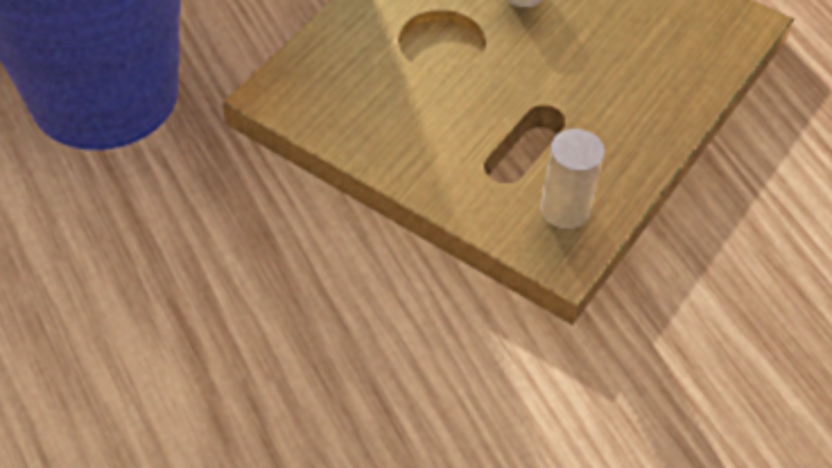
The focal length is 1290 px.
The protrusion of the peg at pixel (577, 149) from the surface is 3 cm.
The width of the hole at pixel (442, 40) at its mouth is 3 cm.
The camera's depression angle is 54°.
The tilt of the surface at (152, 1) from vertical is 8°.
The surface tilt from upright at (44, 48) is 8°.
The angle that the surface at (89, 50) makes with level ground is 82°.
